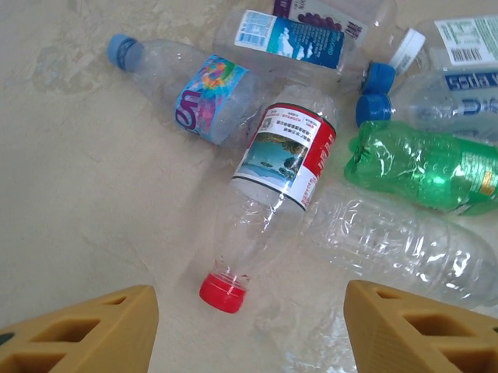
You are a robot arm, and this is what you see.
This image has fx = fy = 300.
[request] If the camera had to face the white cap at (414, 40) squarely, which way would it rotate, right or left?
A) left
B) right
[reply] B
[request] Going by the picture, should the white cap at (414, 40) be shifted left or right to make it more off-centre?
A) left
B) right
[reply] B
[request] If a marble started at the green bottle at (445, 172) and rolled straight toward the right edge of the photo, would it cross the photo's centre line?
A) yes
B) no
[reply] B
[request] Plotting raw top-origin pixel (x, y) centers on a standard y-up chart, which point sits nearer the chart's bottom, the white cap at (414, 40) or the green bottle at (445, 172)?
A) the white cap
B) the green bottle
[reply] A
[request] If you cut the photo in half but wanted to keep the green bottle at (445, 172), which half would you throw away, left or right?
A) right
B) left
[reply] B
